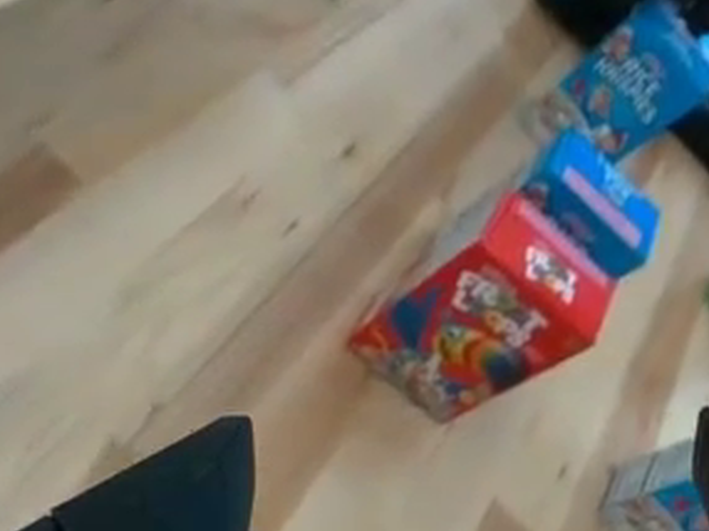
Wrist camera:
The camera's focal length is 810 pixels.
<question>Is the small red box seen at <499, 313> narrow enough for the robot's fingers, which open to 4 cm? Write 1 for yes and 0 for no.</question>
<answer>0</answer>
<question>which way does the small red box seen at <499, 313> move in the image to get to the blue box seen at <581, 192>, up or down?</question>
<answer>Up</answer>
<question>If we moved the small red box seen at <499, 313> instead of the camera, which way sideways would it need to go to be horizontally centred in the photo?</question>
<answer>Left</answer>
